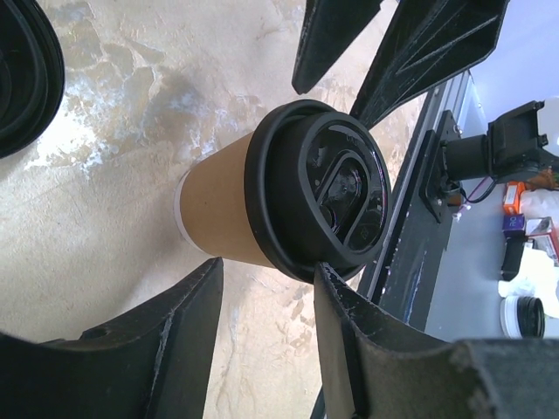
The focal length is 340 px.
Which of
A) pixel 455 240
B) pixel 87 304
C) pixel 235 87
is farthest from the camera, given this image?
pixel 455 240

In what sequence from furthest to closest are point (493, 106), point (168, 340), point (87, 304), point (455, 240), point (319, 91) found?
1. point (493, 106)
2. point (455, 240)
3. point (319, 91)
4. point (87, 304)
5. point (168, 340)

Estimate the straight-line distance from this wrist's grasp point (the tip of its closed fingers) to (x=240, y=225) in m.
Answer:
0.02

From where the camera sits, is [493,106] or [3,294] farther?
[493,106]

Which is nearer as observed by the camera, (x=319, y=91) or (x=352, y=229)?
(x=352, y=229)

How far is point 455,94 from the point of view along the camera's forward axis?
2.053 feet

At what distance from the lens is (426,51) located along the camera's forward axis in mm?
156

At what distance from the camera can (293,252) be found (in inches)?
5.67

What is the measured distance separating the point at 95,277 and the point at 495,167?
0.48 m

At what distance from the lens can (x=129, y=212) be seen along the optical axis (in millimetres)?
190

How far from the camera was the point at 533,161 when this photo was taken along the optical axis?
0.42 metres

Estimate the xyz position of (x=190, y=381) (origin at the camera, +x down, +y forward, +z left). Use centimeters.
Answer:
(4.7, 9.3, 2.6)

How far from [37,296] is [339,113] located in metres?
0.16

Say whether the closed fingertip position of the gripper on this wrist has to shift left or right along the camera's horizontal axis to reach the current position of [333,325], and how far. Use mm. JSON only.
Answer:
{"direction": "right", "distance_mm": 21}

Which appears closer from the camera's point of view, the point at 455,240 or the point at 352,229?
the point at 352,229

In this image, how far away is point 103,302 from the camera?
0.579ft

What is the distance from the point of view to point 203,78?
0.23 metres

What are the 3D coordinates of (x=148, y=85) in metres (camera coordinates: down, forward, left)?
(-0.076, 0.203, 0.082)

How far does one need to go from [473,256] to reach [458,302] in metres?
0.12

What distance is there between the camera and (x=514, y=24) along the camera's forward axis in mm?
602

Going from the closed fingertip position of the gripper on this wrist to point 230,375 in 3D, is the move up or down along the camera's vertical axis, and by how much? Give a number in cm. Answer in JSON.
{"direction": "down", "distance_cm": 8.6}

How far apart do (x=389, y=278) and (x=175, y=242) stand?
0.27 m

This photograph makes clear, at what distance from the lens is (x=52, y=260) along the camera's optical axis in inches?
6.36

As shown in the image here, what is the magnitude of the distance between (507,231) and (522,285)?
13.2 centimetres

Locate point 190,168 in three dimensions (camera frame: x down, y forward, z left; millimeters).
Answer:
(-29, 220, 61)

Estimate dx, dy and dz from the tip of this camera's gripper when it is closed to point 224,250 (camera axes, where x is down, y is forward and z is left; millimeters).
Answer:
(-3, 42, 26)

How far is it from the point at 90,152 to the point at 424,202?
0.42m
